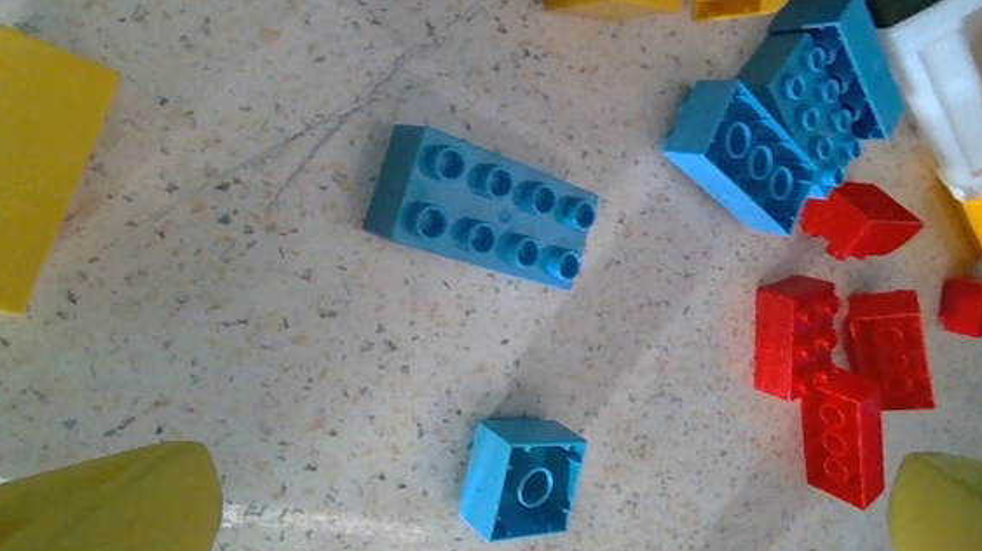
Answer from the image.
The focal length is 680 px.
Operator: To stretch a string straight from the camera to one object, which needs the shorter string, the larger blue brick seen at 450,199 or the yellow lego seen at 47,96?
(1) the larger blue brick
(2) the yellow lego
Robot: (2)
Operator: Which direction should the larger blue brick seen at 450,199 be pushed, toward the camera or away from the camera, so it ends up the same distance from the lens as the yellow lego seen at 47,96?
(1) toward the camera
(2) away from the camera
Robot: (1)
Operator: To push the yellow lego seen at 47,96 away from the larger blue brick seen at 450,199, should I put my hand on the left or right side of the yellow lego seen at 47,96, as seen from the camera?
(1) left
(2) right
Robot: (2)
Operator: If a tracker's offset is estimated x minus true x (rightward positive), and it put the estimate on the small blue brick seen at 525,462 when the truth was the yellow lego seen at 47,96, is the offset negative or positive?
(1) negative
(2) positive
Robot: (2)
